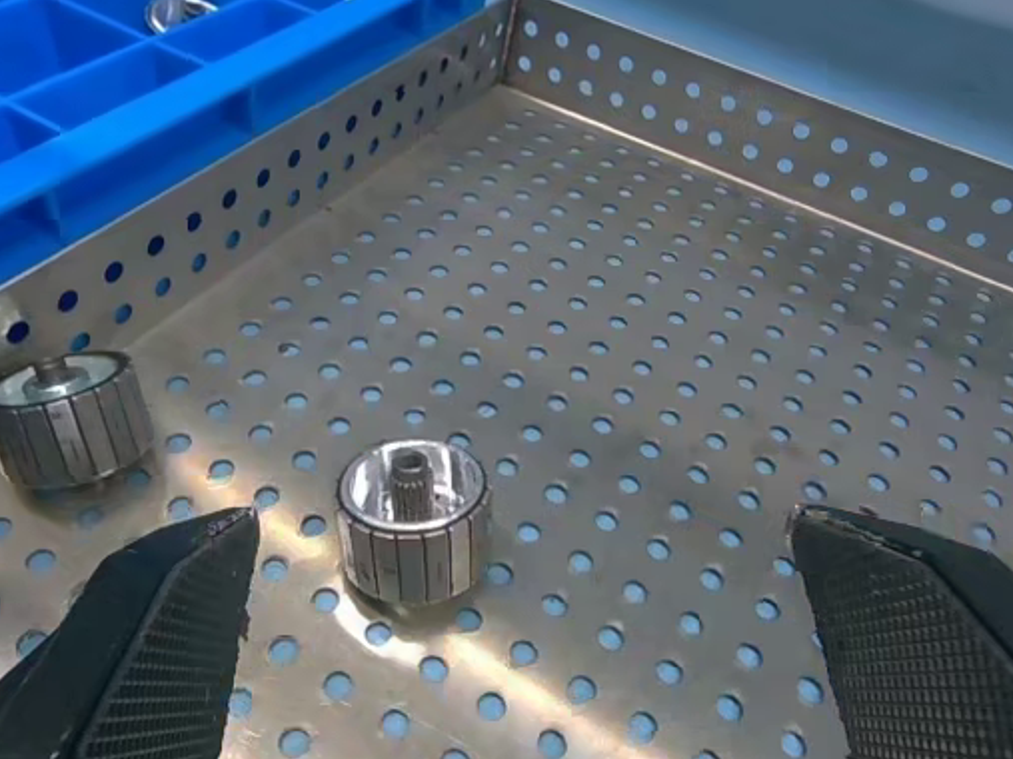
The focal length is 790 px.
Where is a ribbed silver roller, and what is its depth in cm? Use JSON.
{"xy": [64, 418], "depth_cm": 19.6}
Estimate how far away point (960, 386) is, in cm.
28.6
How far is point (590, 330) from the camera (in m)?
0.283
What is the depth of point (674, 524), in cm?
23.0
